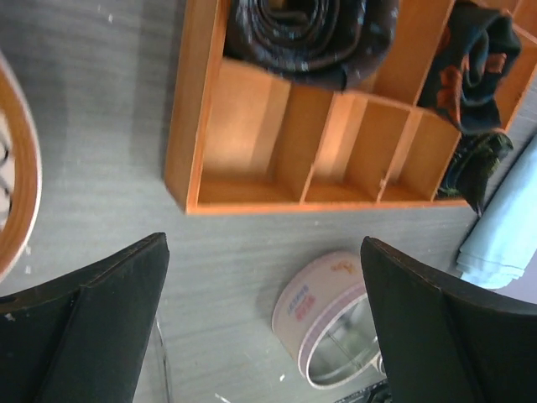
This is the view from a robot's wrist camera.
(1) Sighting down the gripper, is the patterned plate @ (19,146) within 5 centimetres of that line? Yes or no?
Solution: no
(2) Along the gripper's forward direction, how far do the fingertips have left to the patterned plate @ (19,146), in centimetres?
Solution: Estimated 3.4 centimetres.
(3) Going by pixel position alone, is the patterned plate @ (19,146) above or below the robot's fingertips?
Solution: In the image, the patterned plate @ (19,146) is above the robot's fingertips.
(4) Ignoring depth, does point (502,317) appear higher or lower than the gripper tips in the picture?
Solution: In the picture, point (502,317) appears lower than the gripper tips.
